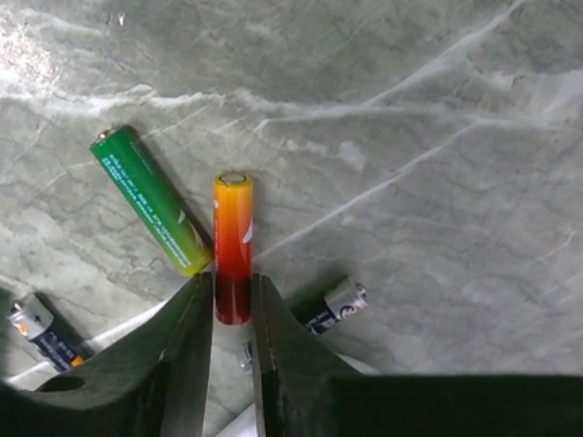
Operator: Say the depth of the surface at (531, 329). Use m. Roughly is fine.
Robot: Roughly 0.17 m.
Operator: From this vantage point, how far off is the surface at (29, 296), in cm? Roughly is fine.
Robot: Roughly 15 cm.
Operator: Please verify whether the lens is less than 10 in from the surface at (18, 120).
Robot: Yes.
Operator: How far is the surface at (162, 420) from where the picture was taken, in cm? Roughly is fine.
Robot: Roughly 7 cm.
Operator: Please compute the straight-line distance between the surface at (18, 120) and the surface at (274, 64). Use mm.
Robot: Roughly 66 mm.
